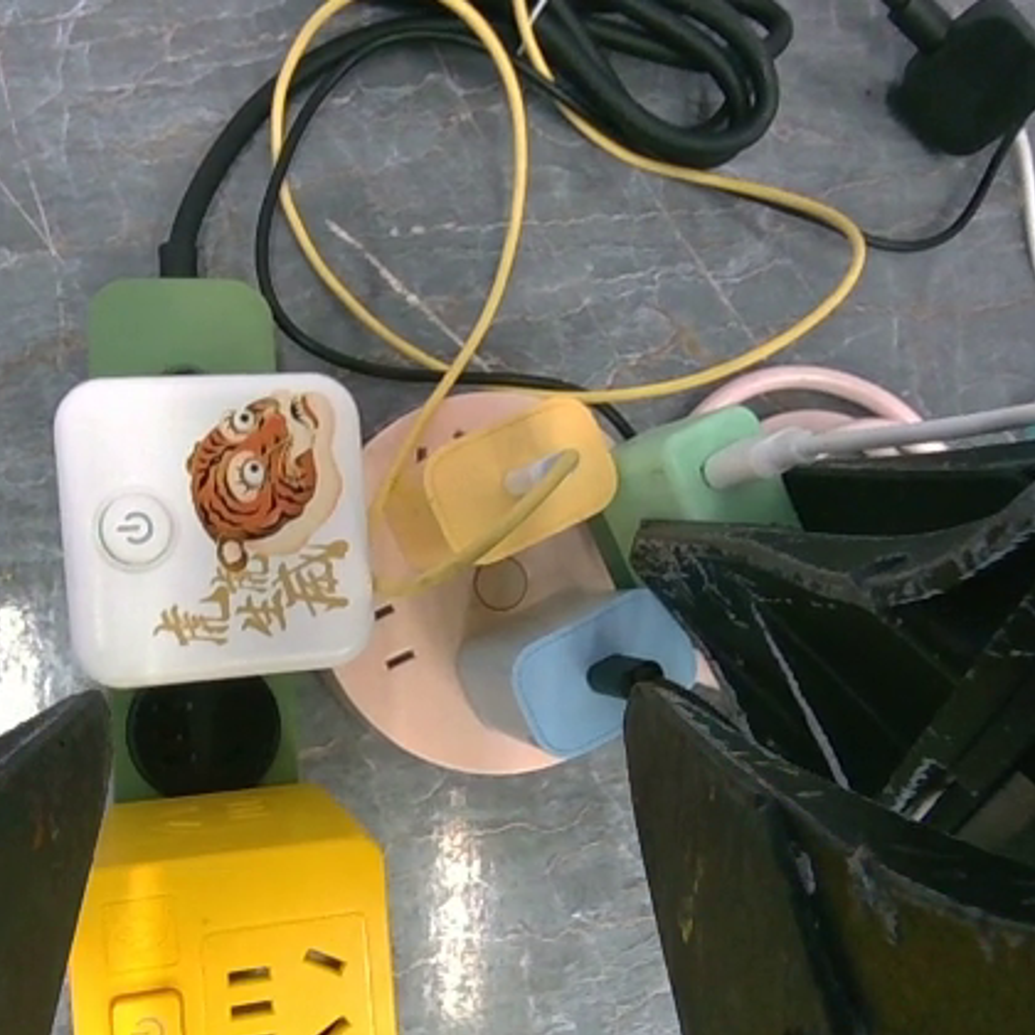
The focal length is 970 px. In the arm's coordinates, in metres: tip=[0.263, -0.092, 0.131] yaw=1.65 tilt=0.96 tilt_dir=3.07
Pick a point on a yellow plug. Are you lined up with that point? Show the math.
Yellow plug: at (449, 499)
Spot straight below the gripper: (293, 693)
Gap right in the image: about 0.027 m
Gap up in the image: about 0.043 m
Image right, in the arm's axes = (cos(yaw), sin(yaw)) = (cos(1.65), sin(1.65)) = (-0.079, 0.997)
Image up, in the arm's axes = (-sin(yaw), cos(yaw)) = (-0.997, -0.079)
Move = gap right * image right + gap up * image up = 0.027 * (-0.079, 0.997) + 0.043 * (-0.997, -0.079) = (-0.045, 0.024) m
Goal = tip + move = (0.263, -0.092) + (-0.045, 0.024) = (0.218, -0.068) m
Length of the move = sqrt((-0.045)^2 + 0.024^2) = 0.051 m
Lined up (within 0.02 m)? 0.051 >= 0.02, so no
